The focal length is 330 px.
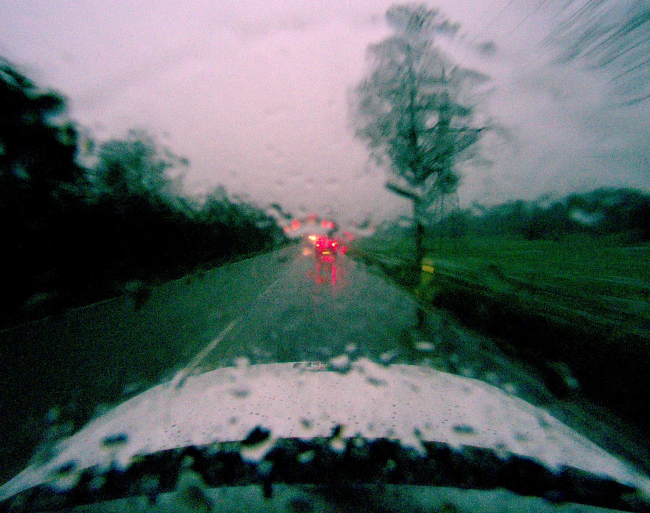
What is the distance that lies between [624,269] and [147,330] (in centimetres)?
3392

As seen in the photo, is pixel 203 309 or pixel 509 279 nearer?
pixel 203 309

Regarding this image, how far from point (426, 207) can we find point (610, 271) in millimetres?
18201

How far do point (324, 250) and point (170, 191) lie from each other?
17.7 metres

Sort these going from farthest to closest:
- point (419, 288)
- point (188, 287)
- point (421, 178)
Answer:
1. point (421, 178)
2. point (188, 287)
3. point (419, 288)

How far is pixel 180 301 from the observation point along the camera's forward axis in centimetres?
799

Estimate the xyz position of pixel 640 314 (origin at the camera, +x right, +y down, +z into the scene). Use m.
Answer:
(10.75, 1.93, 11.71)

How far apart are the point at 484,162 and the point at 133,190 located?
21.0 metres

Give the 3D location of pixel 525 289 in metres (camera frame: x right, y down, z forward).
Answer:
(9.79, 1.58, 16.53)

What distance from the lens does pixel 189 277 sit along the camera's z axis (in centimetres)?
1361

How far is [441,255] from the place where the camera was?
9842mm

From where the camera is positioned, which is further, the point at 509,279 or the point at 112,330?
the point at 509,279

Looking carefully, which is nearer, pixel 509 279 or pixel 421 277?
pixel 421 277

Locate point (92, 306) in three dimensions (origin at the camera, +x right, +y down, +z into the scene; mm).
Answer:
(-5537, 1169, 7762)

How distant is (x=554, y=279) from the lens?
21490mm

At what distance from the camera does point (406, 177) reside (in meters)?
17.3

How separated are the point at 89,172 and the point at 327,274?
16504 mm

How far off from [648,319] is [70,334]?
15.4 metres

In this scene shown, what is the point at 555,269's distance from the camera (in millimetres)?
27475

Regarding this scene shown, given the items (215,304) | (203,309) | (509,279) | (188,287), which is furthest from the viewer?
(509,279)

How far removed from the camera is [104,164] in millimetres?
19695

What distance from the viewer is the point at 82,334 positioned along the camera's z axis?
534 cm

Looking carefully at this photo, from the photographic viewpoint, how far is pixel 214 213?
116 feet
